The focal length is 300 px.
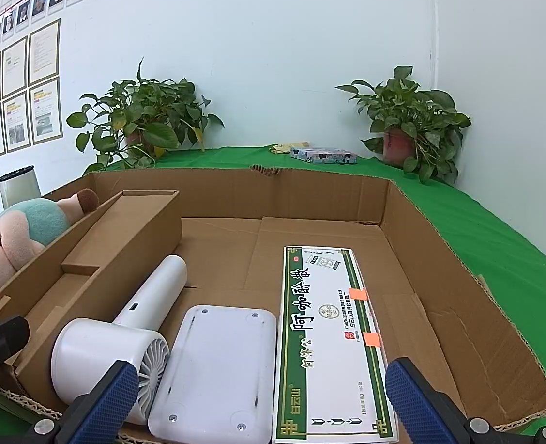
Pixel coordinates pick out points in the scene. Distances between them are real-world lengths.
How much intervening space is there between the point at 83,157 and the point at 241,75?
902mm

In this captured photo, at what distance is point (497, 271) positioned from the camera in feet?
1.21

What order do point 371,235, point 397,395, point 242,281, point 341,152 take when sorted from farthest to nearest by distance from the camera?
1. point 341,152
2. point 371,235
3. point 242,281
4. point 397,395

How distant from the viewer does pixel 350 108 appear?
1.16m

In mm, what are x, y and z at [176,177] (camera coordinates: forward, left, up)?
(431, 143, 71)

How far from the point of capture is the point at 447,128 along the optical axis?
0.88m

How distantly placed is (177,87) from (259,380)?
1.20 metres

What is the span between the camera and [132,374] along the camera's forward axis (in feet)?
0.30

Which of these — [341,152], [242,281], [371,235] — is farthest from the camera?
[341,152]

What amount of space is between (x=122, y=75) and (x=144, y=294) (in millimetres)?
1357

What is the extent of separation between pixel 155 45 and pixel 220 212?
3.699 feet

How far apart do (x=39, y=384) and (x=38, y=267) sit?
120 millimetres

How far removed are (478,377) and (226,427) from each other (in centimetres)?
17.4

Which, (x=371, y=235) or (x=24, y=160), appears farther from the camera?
(x=24, y=160)

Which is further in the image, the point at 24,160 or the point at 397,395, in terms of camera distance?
the point at 24,160

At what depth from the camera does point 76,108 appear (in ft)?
4.03

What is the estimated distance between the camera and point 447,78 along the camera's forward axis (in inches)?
36.88

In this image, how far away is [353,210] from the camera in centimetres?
44.2

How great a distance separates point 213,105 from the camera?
120.0cm

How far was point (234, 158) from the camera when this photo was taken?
1004mm

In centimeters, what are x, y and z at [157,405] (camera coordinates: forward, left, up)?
(14.0, 6.8, -10.3)

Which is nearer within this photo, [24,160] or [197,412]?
[197,412]

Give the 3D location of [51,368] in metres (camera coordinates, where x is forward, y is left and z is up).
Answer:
(0.125, 0.133, -0.079)
